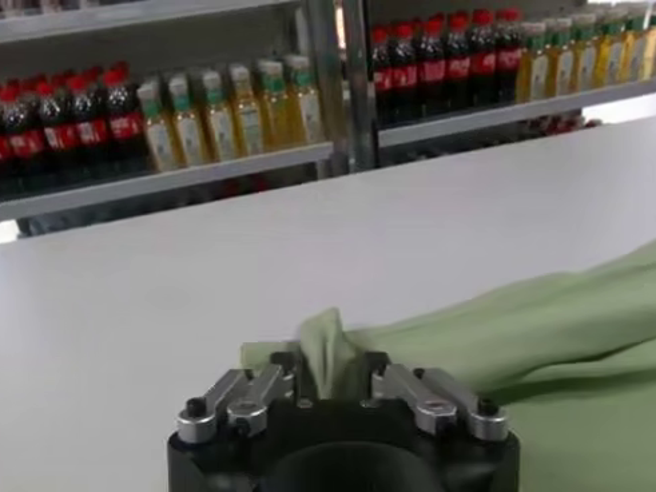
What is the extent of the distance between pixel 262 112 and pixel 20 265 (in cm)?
73.0

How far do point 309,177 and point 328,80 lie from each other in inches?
13.87

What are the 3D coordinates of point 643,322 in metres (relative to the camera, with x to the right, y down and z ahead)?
(0.179, 0.044, 0.260)

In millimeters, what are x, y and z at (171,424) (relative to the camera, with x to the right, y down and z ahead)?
(-85, 97, 232)

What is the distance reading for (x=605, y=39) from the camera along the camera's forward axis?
47.57 inches

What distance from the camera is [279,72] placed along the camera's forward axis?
1031 millimetres

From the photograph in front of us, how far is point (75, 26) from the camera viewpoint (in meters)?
0.886

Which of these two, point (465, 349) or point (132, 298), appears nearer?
point (465, 349)

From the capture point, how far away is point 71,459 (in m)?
0.216

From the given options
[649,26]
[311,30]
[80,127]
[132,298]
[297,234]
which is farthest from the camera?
[649,26]

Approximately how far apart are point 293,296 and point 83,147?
0.869 meters

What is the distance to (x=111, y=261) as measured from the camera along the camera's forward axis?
42.2 cm

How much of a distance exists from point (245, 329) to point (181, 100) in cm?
84.4

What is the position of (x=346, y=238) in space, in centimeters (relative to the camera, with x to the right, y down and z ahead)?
(1.7, -0.7, 41.7)

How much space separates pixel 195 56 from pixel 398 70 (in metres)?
0.590

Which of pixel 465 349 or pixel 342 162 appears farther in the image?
pixel 342 162

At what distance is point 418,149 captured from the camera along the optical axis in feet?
4.535

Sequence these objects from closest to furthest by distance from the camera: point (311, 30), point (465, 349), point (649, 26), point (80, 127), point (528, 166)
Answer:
point (465, 349), point (528, 166), point (80, 127), point (311, 30), point (649, 26)

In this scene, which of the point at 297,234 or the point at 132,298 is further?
the point at 297,234

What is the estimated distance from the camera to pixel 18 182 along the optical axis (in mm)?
965

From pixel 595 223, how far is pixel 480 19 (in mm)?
937

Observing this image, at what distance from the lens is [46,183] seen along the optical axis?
97.9cm

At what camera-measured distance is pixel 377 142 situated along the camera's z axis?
3.330 ft
